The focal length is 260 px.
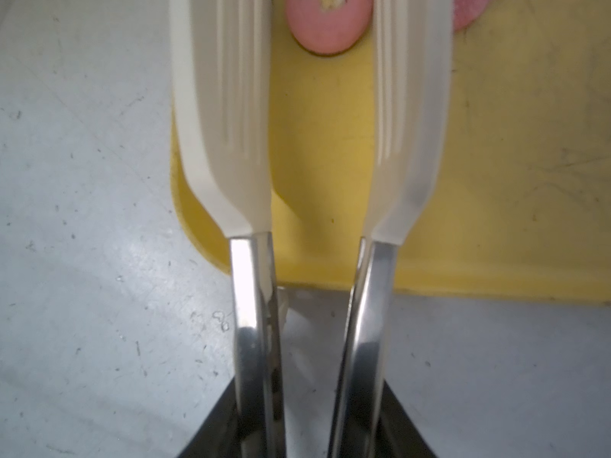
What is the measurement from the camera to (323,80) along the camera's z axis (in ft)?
0.316

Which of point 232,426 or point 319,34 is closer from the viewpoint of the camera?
point 232,426

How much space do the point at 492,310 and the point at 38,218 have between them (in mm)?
185

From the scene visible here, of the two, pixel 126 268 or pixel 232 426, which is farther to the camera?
pixel 126 268

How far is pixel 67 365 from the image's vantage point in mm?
107

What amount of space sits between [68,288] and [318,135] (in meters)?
0.117

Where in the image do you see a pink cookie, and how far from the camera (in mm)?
[326,28], 90 mm

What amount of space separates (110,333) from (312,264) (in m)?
0.087

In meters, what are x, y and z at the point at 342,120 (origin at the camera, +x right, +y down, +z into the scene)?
(0.014, -0.038, 0.097)

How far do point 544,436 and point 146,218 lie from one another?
17.8 centimetres

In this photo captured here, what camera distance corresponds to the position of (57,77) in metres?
0.102

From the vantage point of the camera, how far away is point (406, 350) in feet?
0.331

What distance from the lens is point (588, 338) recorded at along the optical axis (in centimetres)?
9.9

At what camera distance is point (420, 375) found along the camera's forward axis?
0.101m

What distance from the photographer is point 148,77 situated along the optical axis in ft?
0.332

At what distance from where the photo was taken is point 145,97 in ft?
0.334

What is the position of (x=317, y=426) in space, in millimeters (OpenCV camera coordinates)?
(5, 74, 103)

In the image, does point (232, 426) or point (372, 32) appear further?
point (372, 32)
